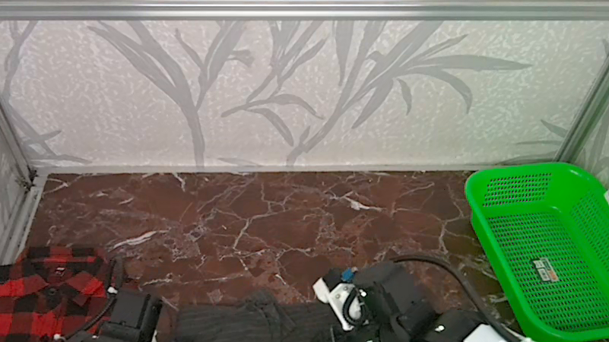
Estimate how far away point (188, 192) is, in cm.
121.2
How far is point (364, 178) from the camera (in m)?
1.25
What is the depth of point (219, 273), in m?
1.08
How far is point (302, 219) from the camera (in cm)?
116.2
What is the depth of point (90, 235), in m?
1.15
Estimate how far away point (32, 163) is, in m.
1.28
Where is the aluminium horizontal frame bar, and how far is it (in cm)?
(39, 6), 95.8 cm
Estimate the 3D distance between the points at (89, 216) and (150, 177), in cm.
16.5
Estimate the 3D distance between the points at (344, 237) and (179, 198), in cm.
35.9
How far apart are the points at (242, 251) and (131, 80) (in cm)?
40.4
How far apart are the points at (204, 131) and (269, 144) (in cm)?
14.5
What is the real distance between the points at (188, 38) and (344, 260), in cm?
51.7
